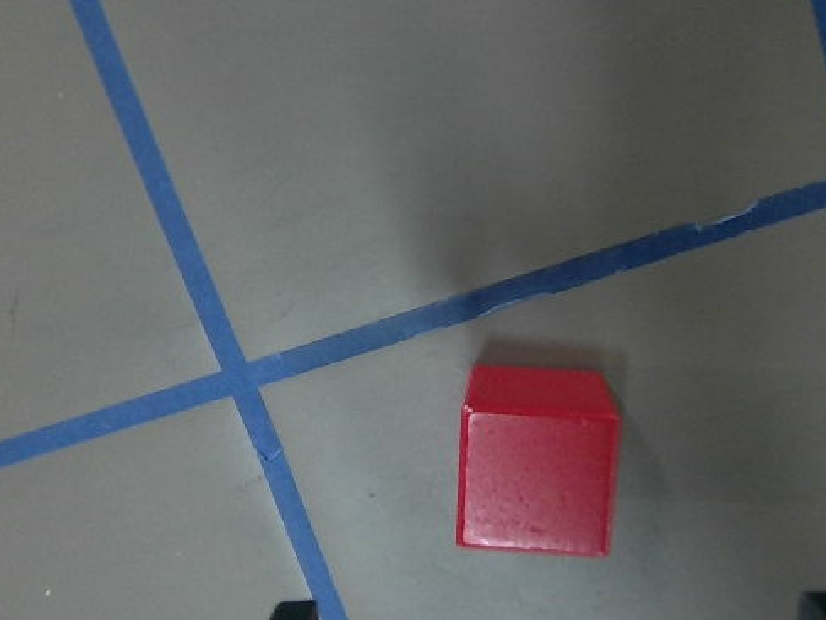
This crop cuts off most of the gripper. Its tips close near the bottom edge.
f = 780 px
Relative to the claw's center line in the wrist camera, how far up or down is the red block near (539,426)? Measure in m. Just the number. Use signs: + is down.
-0.020

What is the depth gap between the gripper fingertips and the red block near (539,426), along the approach direction only? Measure in m. Just the number.
0.081

